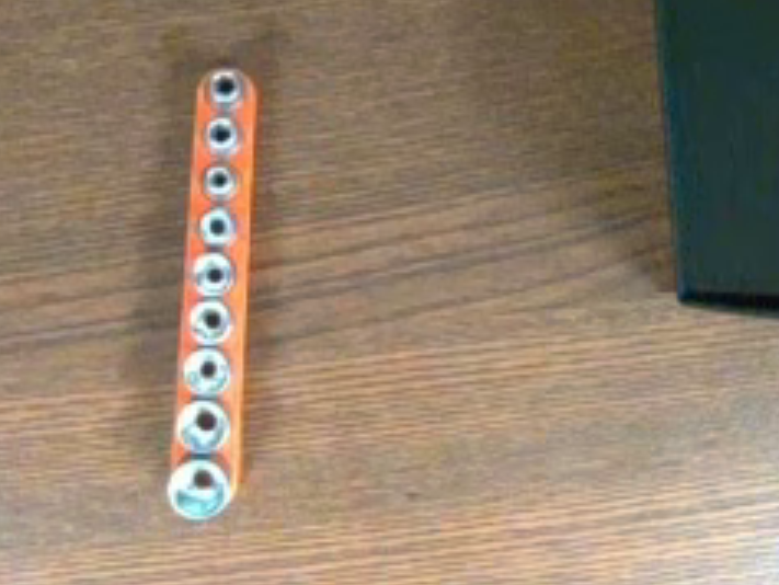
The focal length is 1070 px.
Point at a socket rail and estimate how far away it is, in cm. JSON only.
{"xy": [215, 300], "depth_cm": 28.5}
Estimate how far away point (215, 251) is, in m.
0.287
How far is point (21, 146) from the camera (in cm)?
30.6
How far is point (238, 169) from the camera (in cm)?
29.3
